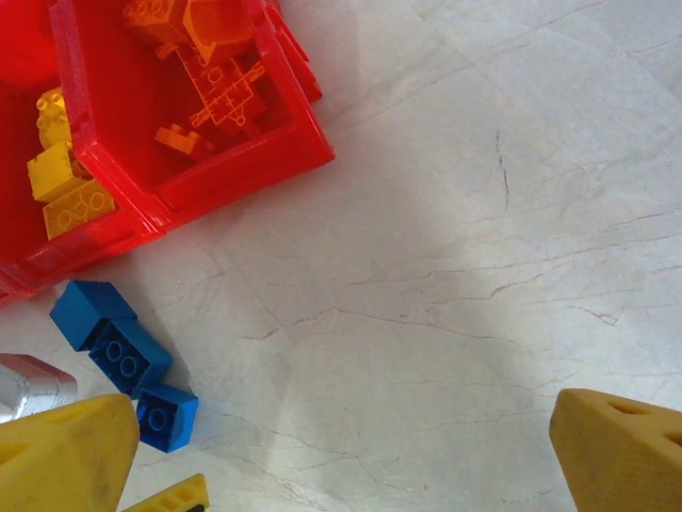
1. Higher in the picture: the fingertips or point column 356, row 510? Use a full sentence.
In the picture, the fingertips appear higher than point column 356, row 510.
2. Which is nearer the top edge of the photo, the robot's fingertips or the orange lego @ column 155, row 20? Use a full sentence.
The orange lego @ column 155, row 20 is closer to the top edge than the robot's fingertips.
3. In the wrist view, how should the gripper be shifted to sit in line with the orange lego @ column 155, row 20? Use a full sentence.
You point straight at the orange lego @ column 155, row 20 after moving 4.6 inches to the left and 3.6 inches up.
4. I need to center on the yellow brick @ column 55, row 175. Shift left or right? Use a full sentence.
The side of the gripper that the yellow brick @ column 55, row 175 is on is the left.
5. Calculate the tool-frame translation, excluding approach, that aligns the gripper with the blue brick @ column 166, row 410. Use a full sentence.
To center the blue brick @ column 166, row 410 on the tool axis, the gripper moves 4.3 inches to the left and 5.1 inches down.
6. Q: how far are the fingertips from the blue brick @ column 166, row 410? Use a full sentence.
Measured from the fingertips, the blue brick @ column 166, row 410 is 8.3 inches away.
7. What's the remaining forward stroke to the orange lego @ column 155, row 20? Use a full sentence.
The remaining forward travel before the fingers are even with the orange lego @ column 155, row 20 is 9.1 inches.
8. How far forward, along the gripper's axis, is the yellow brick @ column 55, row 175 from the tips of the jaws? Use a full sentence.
To be level with the yellow brick @ column 55, row 175, the gripper must still advance 8.4 inches.
